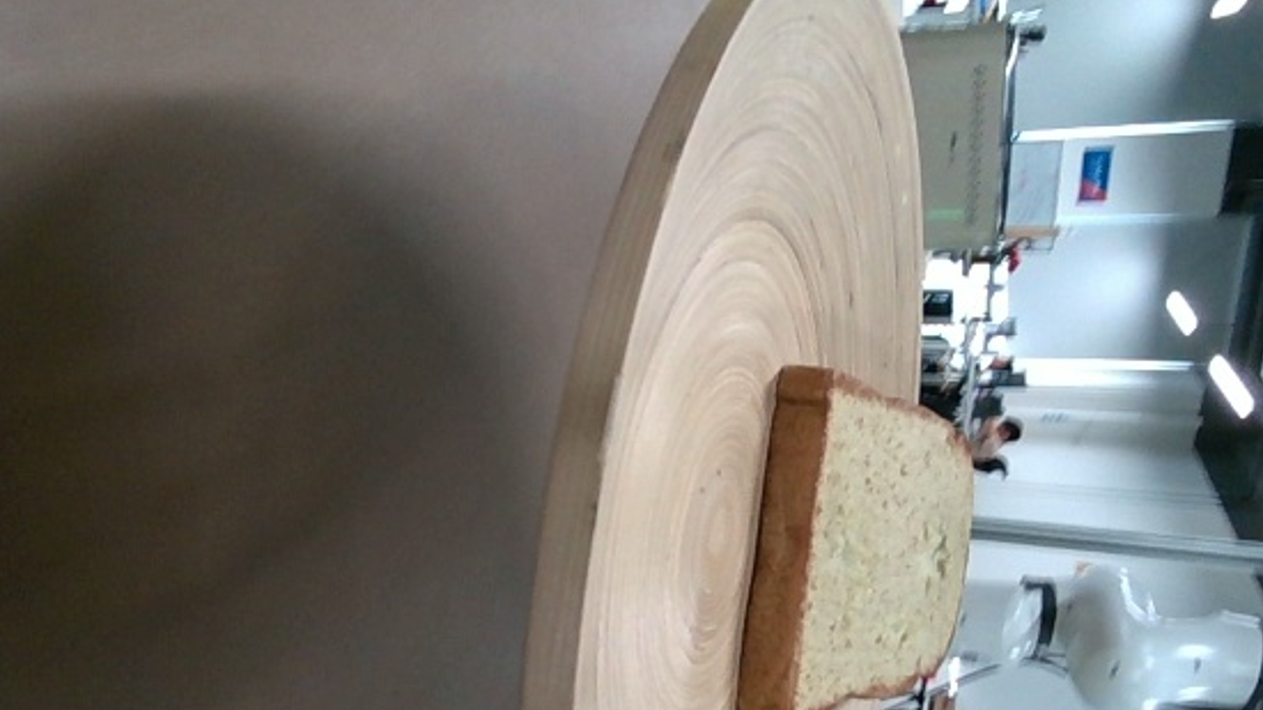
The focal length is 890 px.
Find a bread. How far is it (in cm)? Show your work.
Location: (869, 472)
Endpoints: (840, 702), (882, 395)
Size in the image = √((882 − 840)² + (702 − 395)²) = 310 px
True size ≈ 10.2 cm
Distance = focal length × true size ÷ size in the image = 890 × 10.2 ÷ 310 = 29.3 cm
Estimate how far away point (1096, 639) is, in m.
1.04
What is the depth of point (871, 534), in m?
0.29
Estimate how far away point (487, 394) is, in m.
0.33
